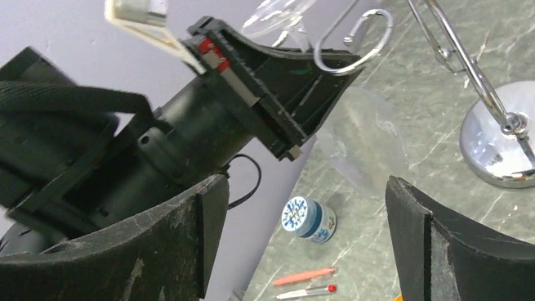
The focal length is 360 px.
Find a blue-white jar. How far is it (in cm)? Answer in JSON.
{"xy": [309, 218], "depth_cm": 55.7}
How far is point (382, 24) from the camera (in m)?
0.745
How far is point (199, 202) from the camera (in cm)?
11.5
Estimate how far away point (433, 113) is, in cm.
55.9
